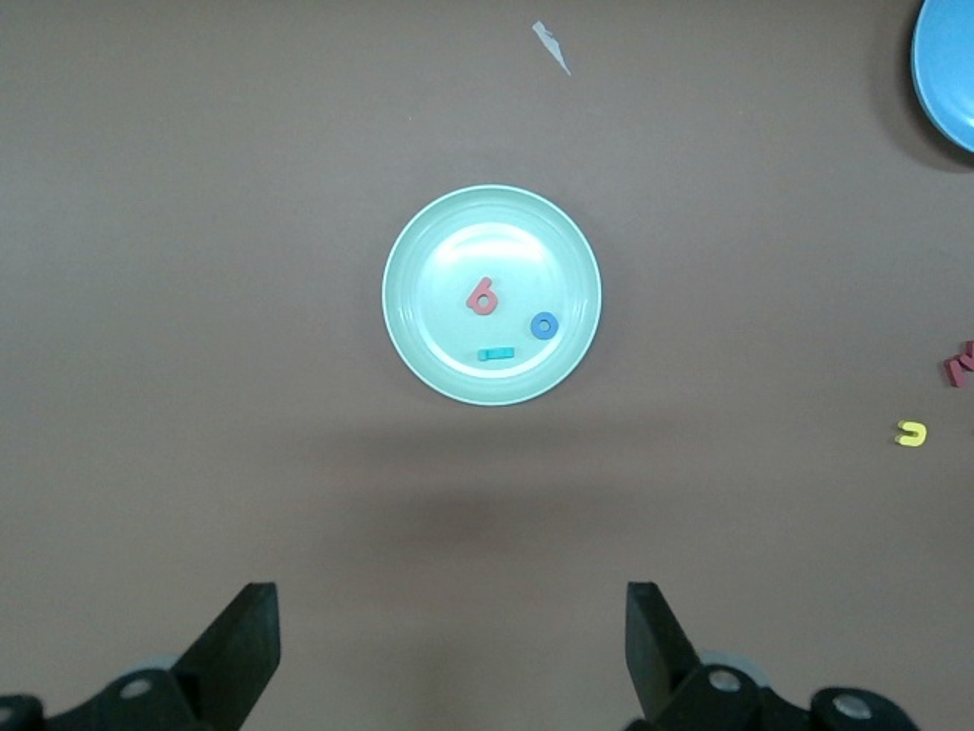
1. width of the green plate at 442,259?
roughly 198 mm
